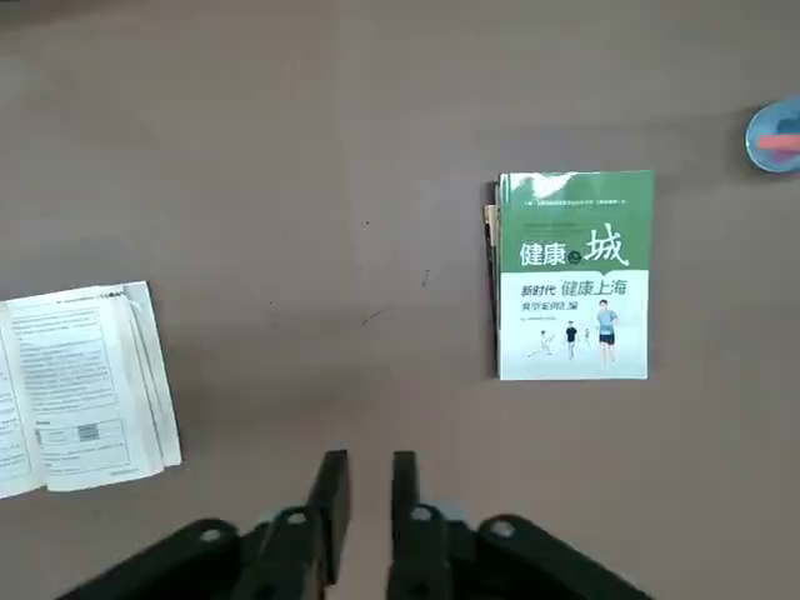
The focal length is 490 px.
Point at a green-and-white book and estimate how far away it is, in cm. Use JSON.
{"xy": [575, 276], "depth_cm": 55.7}
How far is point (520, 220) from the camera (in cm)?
55.5
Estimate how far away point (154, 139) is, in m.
0.582
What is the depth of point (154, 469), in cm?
59.1
